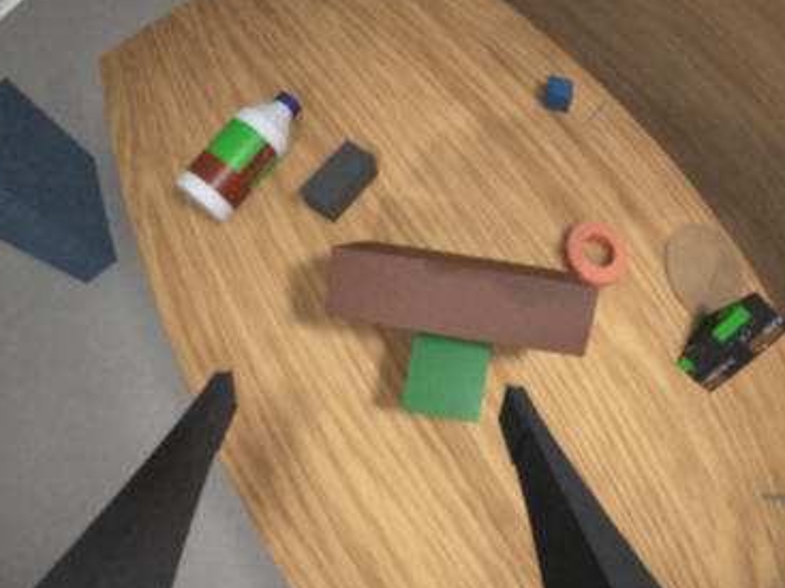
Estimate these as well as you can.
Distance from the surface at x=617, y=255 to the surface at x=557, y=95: 180 millimeters
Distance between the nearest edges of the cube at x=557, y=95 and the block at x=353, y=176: 196 millimeters
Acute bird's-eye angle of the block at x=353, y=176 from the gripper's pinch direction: 53°
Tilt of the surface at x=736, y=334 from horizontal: 60°
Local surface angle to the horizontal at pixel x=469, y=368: 0°
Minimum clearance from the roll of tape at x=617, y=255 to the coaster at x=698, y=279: 50 millimeters
